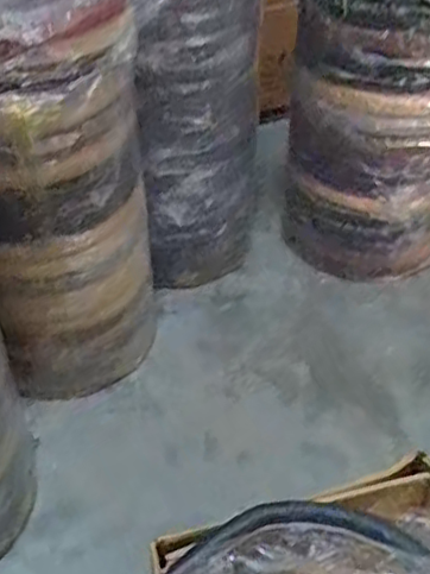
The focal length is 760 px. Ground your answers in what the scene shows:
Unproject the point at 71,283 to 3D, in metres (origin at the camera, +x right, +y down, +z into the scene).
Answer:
(-0.247, -0.006, 1.297)

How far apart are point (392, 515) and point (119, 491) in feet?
1.750

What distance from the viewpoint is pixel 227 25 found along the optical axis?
4.474 feet

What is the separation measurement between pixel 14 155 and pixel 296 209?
2.522 ft

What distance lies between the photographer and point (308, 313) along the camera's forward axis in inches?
65.51

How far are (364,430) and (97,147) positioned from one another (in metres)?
0.723

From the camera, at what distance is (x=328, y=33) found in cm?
140.9

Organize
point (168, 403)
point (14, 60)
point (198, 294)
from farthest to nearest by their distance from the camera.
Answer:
1. point (198, 294)
2. point (168, 403)
3. point (14, 60)

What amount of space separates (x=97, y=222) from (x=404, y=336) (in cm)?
71.2

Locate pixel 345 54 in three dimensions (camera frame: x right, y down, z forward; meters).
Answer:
(0.235, -0.424, 1.405)

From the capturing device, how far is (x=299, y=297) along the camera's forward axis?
1.688 meters

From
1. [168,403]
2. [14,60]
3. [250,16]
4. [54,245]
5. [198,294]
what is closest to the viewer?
[14,60]

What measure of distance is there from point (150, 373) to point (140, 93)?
0.558m

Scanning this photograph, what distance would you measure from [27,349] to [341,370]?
627 mm

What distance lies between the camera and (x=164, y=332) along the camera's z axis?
1.629 m

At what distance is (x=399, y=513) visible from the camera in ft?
3.533

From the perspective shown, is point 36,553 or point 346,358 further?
point 346,358

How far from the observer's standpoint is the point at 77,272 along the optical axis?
4.225 feet

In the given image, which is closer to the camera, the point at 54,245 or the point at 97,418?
the point at 54,245

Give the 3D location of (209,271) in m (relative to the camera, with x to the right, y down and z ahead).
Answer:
(-0.013, -0.034, 1.692)

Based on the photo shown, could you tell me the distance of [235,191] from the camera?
160.9 centimetres

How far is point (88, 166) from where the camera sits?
3.885 ft

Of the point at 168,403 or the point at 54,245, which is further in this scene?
the point at 168,403
